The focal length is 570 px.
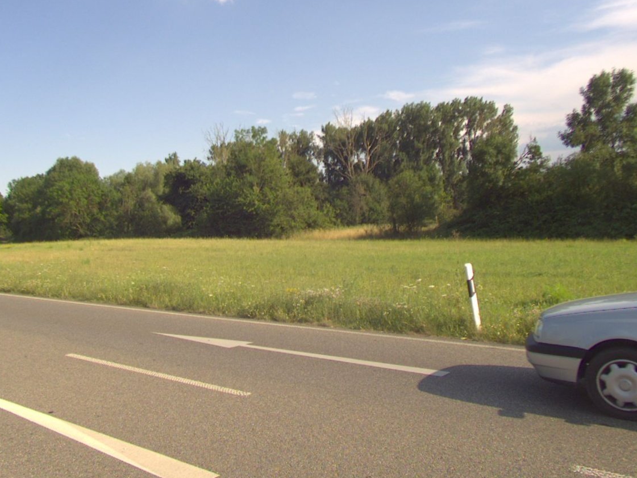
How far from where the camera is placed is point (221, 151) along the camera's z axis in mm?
78715

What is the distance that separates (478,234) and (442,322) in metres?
37.1

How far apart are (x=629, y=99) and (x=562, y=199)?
29.9 feet

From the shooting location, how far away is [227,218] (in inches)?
2651

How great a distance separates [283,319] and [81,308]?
222 inches

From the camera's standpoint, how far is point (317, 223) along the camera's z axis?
222 feet

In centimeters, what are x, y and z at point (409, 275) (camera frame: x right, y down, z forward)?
(247, 98, 1609)

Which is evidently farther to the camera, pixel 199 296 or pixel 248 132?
pixel 248 132

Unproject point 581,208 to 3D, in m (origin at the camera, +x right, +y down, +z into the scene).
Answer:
(17.33, -1.95, 40.16)

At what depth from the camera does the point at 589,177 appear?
39.5 meters

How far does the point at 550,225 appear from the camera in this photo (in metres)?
41.6

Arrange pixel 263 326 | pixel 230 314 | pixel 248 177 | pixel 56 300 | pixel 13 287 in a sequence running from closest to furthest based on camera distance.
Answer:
pixel 263 326 < pixel 230 314 < pixel 56 300 < pixel 13 287 < pixel 248 177

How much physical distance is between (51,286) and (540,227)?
3458cm

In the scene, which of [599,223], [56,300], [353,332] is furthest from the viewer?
[599,223]

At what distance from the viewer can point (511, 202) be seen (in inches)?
1736

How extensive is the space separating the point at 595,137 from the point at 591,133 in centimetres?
45

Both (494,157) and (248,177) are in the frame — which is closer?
(494,157)

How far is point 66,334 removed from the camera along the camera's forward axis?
29.8 ft

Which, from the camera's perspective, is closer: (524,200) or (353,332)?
(353,332)

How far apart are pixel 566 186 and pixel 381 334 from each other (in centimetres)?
3556

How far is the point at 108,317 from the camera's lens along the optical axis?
439 inches

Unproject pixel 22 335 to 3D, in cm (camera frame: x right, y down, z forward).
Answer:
(-494, 156, 896)

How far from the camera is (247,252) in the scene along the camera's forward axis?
3019 centimetres
